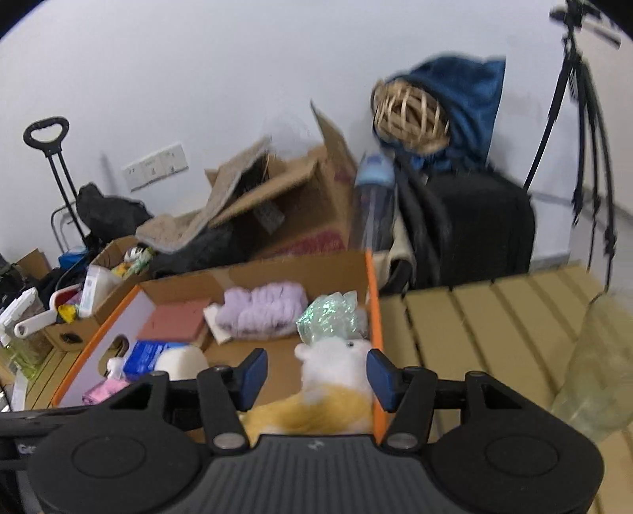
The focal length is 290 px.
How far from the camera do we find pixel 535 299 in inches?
11.00

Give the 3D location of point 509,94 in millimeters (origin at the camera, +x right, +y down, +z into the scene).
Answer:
(601, -600, 626)

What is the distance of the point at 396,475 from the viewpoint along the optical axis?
4.3 centimetres

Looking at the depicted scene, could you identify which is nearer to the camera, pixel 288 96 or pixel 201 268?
pixel 201 268

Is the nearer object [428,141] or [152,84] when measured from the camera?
[428,141]

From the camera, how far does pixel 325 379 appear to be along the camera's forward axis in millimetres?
209

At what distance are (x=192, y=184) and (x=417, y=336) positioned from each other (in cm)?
83.8

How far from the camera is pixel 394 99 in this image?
0.57m

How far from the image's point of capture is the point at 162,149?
2.526 ft

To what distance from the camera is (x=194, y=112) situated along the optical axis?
27.99 inches

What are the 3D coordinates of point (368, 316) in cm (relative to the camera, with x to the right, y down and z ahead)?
(4.4, 2.7, 25.6)

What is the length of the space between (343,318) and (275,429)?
11.3 cm

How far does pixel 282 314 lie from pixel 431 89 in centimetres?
60.0

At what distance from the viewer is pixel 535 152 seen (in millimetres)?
719

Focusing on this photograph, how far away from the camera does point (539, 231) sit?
34.89 inches

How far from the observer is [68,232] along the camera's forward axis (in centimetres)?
91.4

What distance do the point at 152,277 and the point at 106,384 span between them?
0.893 feet

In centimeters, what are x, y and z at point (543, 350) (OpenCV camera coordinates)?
(22.2, 6.4, 22.3)

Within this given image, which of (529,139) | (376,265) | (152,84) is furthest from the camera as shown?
(529,139)

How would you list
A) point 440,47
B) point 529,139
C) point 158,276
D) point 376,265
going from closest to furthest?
point 376,265 < point 158,276 < point 440,47 < point 529,139

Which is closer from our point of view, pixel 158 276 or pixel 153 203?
pixel 158 276

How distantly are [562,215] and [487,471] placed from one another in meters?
1.26

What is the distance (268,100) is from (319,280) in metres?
0.65
